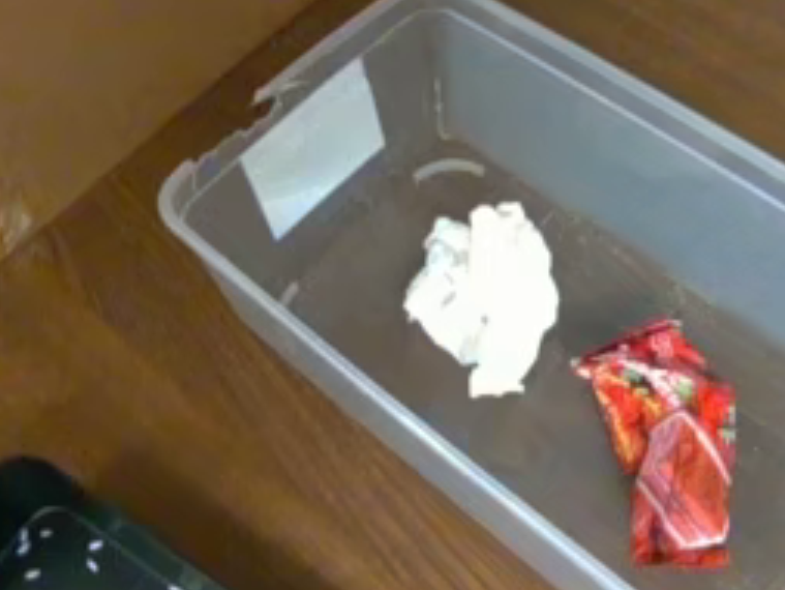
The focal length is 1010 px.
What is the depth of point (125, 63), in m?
0.54
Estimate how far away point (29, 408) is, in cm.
51.8
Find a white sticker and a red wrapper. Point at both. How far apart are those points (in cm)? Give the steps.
White sticker: pixel (327, 141), depth ≈ 50.8 cm
Red wrapper: pixel (662, 395), depth ≈ 44.1 cm
Difference across the image ≈ 20.2 cm
Depth difference = 50.8 − 44.1 = 6.7 cm
Distance = √(difference across the image² + depth difference²) = √(20.2² + 6.7²) = 21.3 cm
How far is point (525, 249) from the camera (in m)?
0.48
